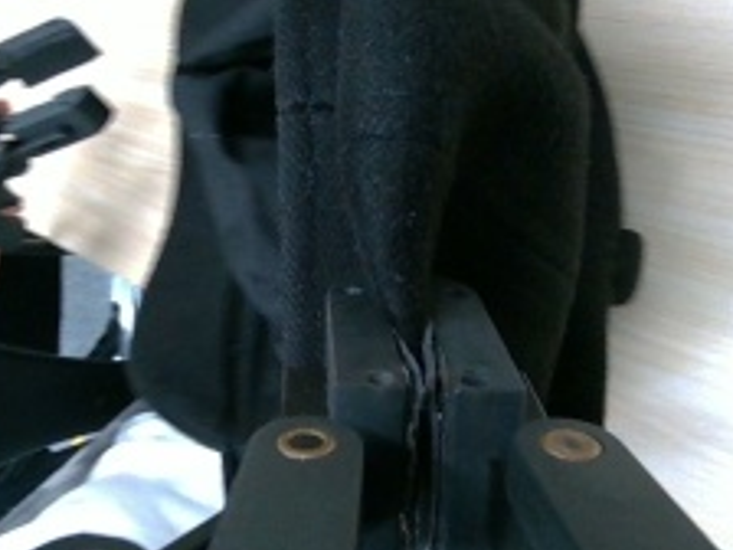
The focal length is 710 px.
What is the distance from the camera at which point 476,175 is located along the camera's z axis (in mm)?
123

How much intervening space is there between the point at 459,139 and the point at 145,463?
15.92 inches

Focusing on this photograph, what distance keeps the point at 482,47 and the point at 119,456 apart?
43.4 centimetres

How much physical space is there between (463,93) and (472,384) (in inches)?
1.65

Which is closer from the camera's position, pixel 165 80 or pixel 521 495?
pixel 521 495

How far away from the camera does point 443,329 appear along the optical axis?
0.301 ft

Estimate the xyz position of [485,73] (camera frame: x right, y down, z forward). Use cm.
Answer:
(1.7, -2.9, 10.5)

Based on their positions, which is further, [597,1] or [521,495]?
[597,1]

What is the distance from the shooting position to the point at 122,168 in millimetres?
412

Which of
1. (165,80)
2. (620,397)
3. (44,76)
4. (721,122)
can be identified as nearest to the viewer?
(721,122)

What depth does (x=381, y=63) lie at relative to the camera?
9.4 cm

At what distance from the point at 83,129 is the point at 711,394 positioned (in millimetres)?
257

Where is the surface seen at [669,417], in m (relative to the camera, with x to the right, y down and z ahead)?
(0.098, 0.046, 0.235)

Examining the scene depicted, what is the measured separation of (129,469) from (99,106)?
25.4cm

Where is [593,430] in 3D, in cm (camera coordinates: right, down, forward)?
(2.4, 1.6, 7.5)

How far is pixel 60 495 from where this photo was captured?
423 mm

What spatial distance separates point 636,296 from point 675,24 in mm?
83

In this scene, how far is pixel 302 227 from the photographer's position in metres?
0.110

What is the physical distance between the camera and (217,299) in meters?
0.317

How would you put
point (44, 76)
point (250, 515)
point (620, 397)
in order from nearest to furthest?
point (250, 515) → point (620, 397) → point (44, 76)

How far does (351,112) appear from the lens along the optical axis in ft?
0.318

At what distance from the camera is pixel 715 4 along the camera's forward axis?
0.679ft

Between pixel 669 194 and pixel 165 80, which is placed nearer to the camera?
pixel 669 194
